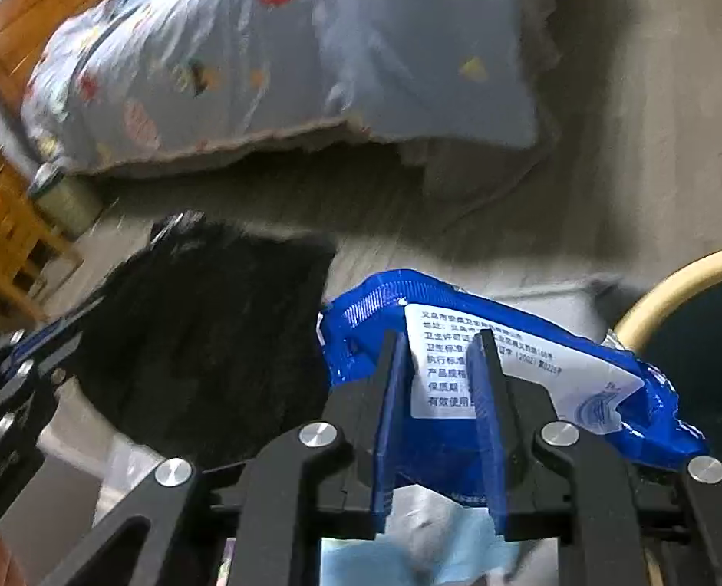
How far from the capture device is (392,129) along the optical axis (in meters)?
0.619

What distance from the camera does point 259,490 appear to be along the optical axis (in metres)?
0.070

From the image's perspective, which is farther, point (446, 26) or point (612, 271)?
point (612, 271)

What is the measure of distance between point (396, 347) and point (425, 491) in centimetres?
24.0

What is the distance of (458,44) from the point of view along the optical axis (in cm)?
49.5

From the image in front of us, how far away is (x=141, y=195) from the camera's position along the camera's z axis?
1.501 meters

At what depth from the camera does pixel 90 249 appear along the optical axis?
4.956ft

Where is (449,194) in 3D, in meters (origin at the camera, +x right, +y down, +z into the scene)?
(0.144, -0.161, 0.753)

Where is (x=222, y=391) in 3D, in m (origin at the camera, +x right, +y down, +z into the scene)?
(-0.057, 0.041, 0.185)

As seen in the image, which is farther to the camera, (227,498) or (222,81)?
(222,81)

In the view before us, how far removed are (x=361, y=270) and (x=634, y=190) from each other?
0.466 m

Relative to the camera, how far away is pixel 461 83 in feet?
1.744

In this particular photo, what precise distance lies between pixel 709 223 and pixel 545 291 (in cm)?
39.8

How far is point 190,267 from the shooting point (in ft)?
0.620

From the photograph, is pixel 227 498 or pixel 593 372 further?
pixel 593 372

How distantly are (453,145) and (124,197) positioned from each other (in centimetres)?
139.4

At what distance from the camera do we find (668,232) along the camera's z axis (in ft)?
1.833

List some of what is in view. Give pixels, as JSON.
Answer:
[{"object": "wooden bedside stand", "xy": [1, 230]}]
